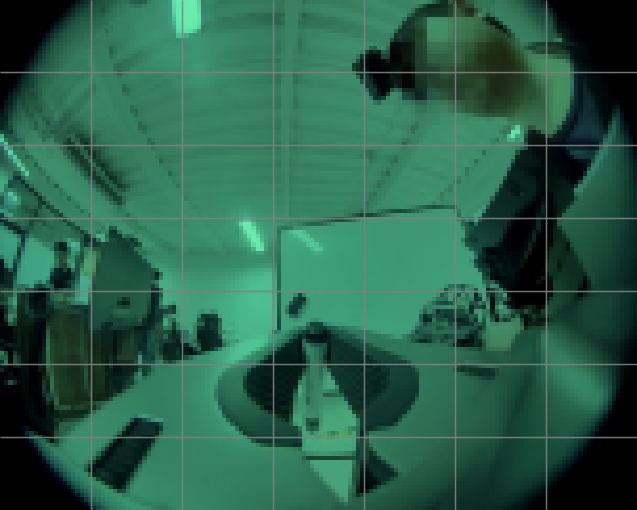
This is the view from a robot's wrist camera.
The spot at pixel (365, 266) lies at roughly 0.7 meters from the camera.
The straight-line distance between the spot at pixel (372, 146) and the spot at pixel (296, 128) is 1.0 meters.
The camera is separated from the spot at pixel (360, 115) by 1.2 meters.
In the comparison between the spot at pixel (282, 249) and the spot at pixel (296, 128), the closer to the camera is the spot at pixel (282, 249).
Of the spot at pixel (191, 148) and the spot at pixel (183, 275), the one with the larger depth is the spot at pixel (183, 275).
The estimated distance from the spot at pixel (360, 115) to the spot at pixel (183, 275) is 5.0 meters.
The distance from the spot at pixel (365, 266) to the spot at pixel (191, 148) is 2.2 meters.
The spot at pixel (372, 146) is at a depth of 1.6 meters.
